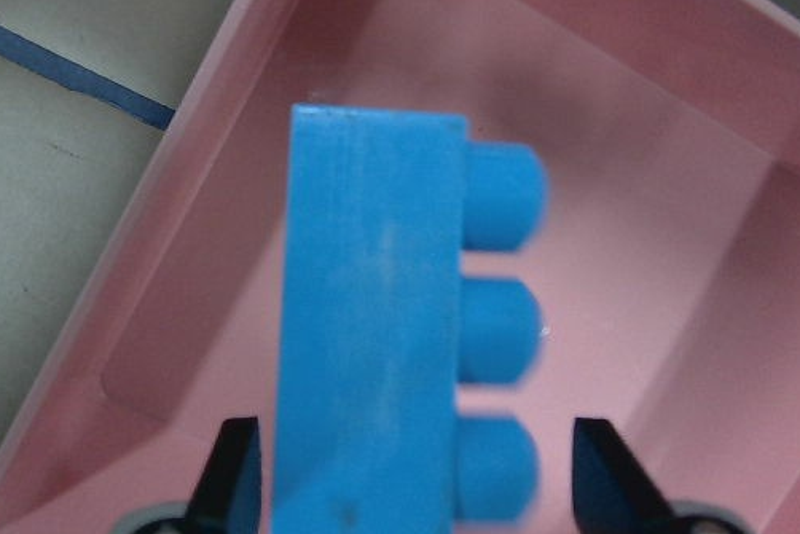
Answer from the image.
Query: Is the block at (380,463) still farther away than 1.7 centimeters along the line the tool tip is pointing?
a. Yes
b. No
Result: a
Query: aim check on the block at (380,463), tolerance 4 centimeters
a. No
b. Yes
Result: b
